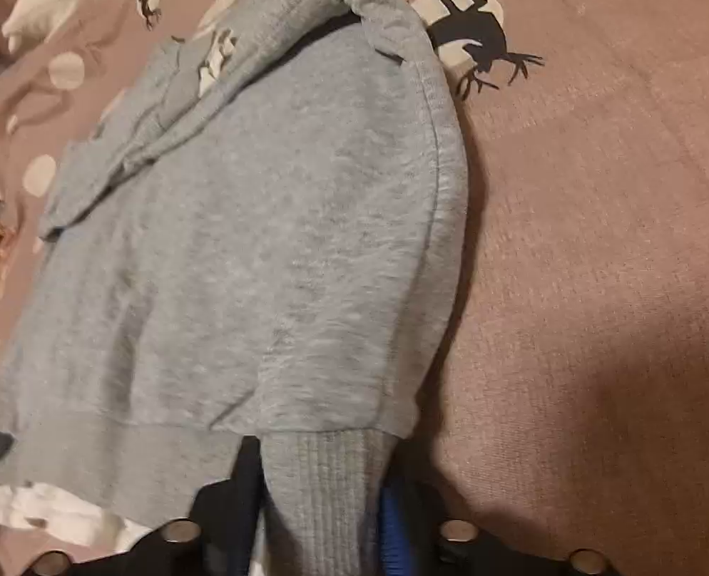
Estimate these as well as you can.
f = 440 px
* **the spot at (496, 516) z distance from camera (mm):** 89
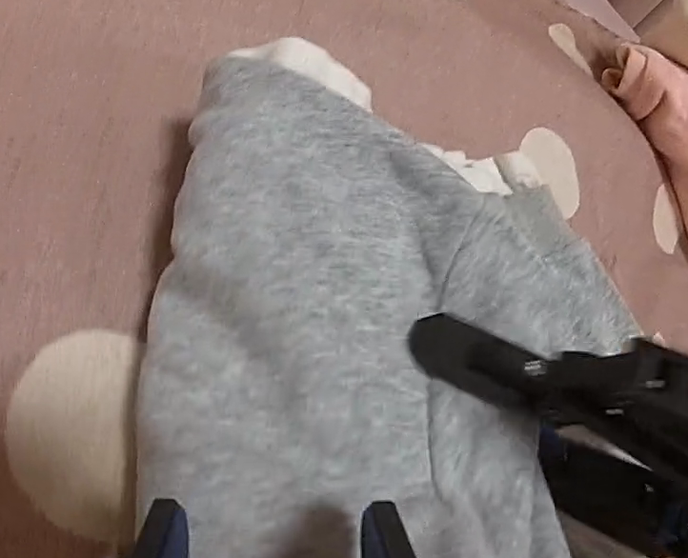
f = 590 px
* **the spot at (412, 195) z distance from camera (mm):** 211
